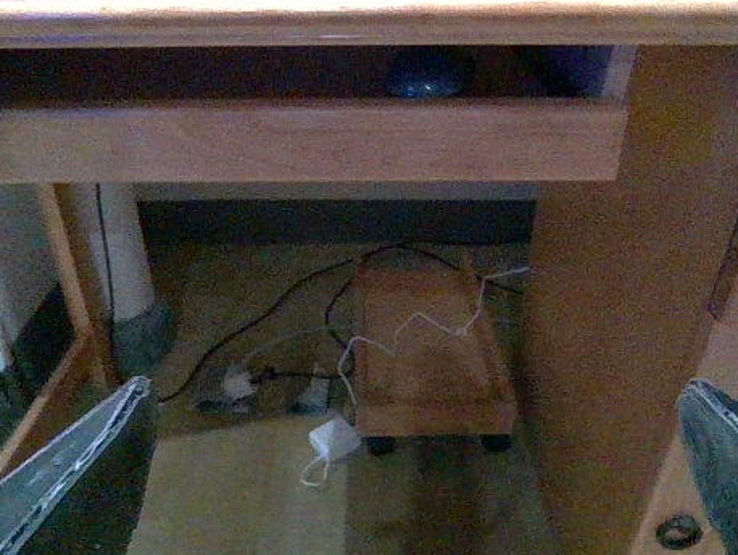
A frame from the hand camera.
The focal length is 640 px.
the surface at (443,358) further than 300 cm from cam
no
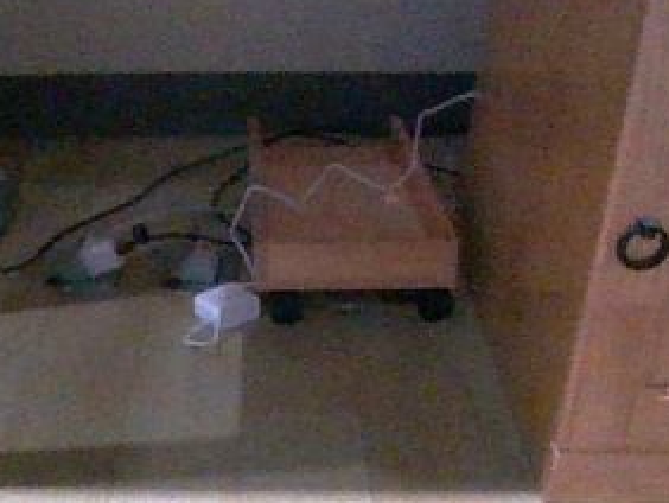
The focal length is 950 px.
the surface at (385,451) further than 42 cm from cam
yes
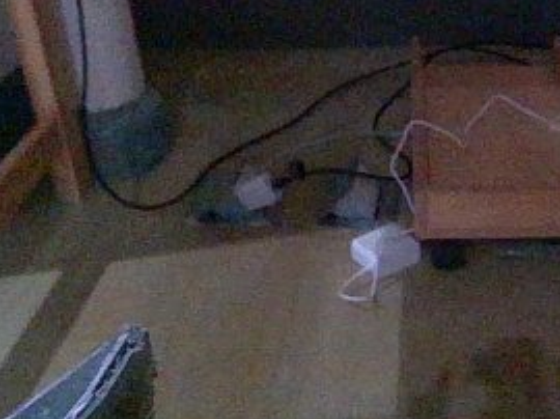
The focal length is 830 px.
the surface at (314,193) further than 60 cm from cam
yes
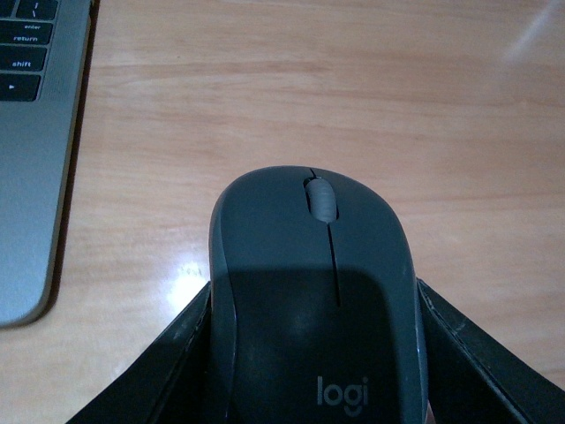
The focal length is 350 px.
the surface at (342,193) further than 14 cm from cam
no
